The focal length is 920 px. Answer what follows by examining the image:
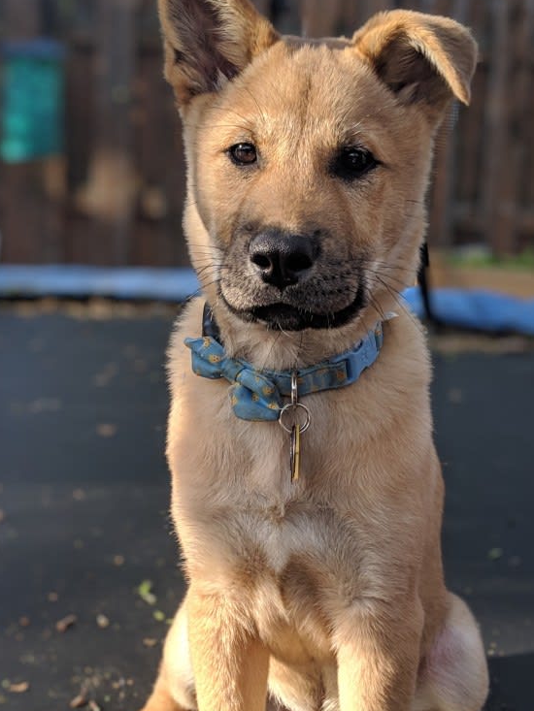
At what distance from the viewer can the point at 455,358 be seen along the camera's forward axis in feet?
18.3

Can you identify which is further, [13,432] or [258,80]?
[13,432]

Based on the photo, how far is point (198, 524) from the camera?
1.67 metres

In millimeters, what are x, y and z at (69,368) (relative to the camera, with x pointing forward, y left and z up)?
(5203, 1106, -73)

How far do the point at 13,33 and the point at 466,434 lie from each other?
18.6ft

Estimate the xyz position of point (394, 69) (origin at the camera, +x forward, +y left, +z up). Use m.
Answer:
(1.85, -0.25, 0.57)

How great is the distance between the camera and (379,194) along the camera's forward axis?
67.8 inches

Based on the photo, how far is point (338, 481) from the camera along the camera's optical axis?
1628mm

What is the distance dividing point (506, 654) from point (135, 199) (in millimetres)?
6328

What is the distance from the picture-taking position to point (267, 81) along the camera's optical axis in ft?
5.74

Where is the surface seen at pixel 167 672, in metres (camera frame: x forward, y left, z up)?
(1.99, 0.22, -0.70)

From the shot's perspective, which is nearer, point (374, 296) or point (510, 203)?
point (374, 296)

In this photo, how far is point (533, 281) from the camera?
6.74 m

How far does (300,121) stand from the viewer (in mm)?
1685

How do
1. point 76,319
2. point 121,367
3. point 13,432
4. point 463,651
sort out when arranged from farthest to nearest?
point 76,319 > point 121,367 > point 13,432 > point 463,651

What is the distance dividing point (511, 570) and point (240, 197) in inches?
68.9

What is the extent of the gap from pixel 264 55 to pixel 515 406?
10.6 ft

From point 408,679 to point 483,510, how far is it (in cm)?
186

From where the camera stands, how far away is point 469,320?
6365mm

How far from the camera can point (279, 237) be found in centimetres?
150

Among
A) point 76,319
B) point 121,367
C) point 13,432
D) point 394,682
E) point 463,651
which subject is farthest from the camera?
point 76,319

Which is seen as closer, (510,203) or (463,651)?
(463,651)

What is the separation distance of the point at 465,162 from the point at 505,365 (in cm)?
306
